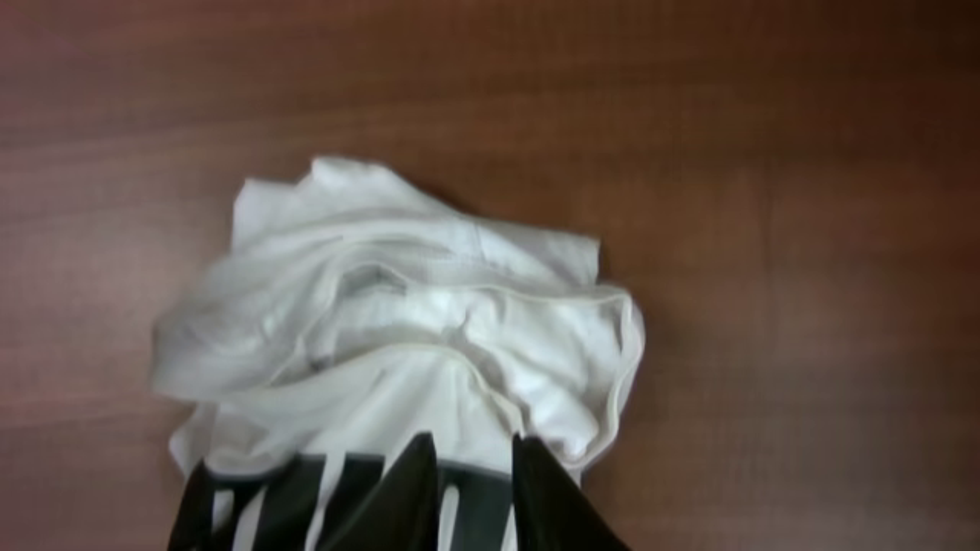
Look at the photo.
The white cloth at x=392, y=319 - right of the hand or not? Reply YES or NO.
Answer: NO.
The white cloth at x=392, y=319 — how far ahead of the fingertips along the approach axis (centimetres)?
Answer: Roughly 11.0 centimetres.
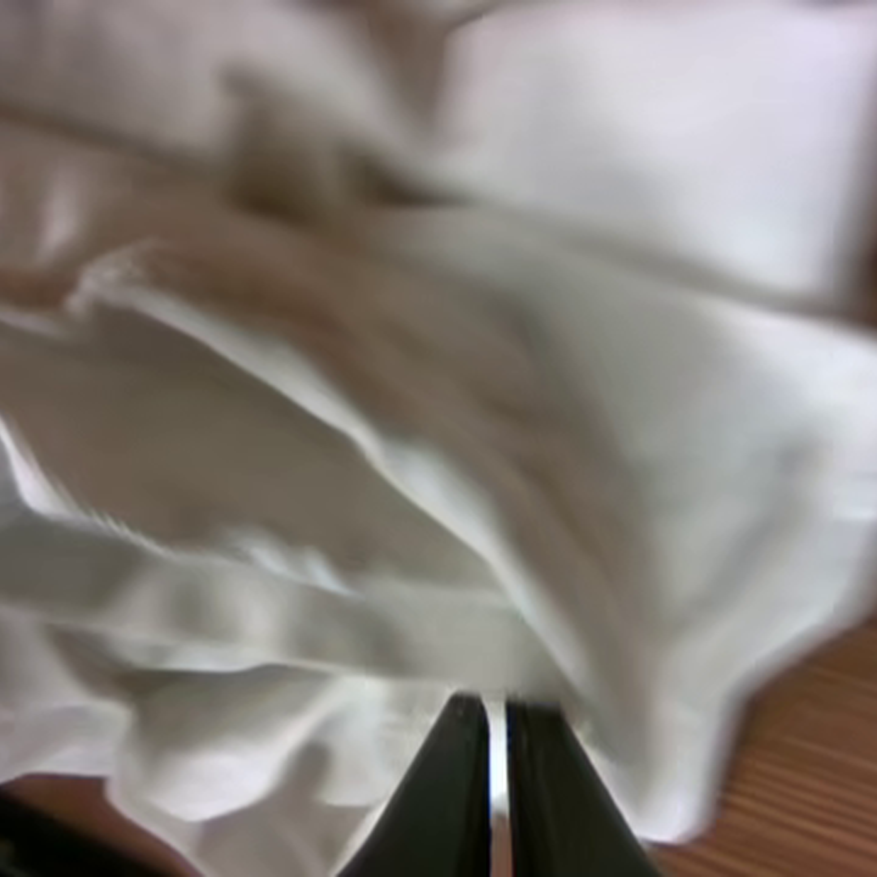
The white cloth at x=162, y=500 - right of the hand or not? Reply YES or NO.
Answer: NO.
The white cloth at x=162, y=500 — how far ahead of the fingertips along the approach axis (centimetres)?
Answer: Roughly 3.6 centimetres.
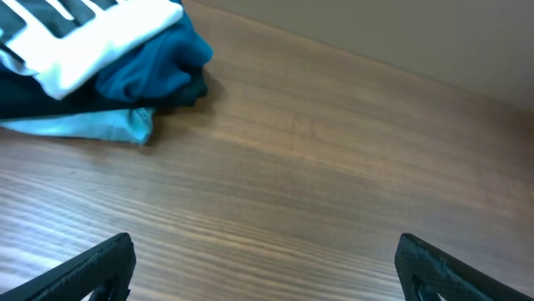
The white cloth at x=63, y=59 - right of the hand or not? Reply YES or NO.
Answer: NO.
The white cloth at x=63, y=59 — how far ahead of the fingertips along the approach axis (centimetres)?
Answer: Roughly 20.3 centimetres.
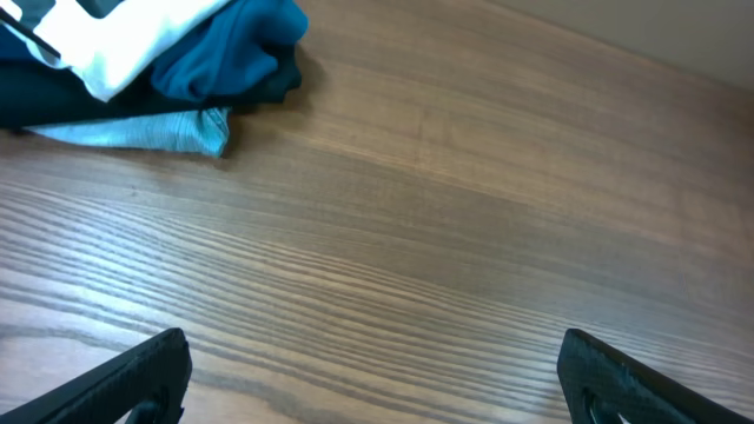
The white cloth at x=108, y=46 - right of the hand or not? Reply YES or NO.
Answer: NO.
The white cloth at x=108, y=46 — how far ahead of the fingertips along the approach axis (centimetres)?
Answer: Roughly 23.1 centimetres.
